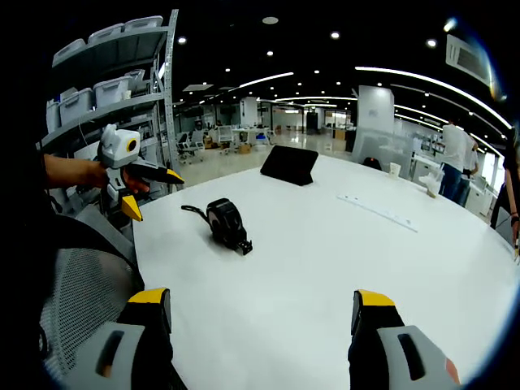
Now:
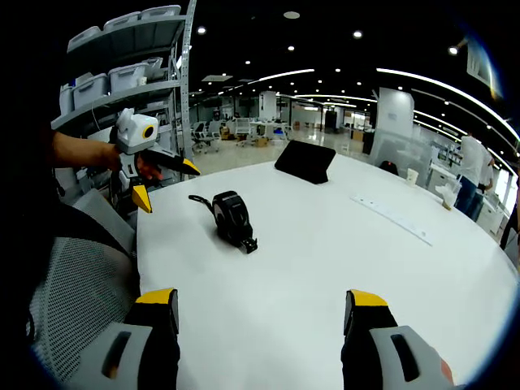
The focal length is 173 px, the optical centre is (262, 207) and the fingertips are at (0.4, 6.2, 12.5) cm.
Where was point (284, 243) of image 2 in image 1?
[277, 243]
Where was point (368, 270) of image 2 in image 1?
[360, 264]
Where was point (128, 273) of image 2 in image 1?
[131, 286]
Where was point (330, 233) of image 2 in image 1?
[319, 231]
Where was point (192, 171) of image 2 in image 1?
[176, 180]
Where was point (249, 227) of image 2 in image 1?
[243, 231]
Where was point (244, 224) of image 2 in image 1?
[238, 228]
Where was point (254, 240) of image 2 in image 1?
[249, 242]
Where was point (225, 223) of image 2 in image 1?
[220, 228]
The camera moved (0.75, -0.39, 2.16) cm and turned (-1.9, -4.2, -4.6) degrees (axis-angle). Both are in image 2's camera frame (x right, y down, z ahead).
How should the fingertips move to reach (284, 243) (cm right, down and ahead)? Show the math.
Match in image 1: (277, 243)
Lens distortion: small
Corrected for the turn = (277, 243) rotated by (1.9, 4.2, 4.6) degrees = (287, 239)
Parallax in y = 239 − 243 = -4 px, too small to triangulate
Depth by eye ≈ 31.1 cm
Right of the camera ≈ 4.2 cm
Down from the camera ≈ 6.7 cm
From the fingertips = (right, down, depth) − fingertips = (4.2, 6.7, 31.1) − (0.4, 6.2, 12.5) = (3.8, 0.5, 18.6) cm
Would closing now pinch that exact spot? no
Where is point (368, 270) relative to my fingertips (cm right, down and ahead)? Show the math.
Match in image 1: (360, 264)
Lens distortion: too large to triangulate
Depth by eye ≈ 24.3 cm
Right of the camera ≈ 18.4 cm
Down from the camera ≈ 11.1 cm
From the fingertips = (right, down, depth) − fingertips = (18.4, 11.1, 24.3) − (0.4, 6.2, 12.5) = (18.0, 4.9, 11.8) cm
Would closing now pinch that exact spot? no
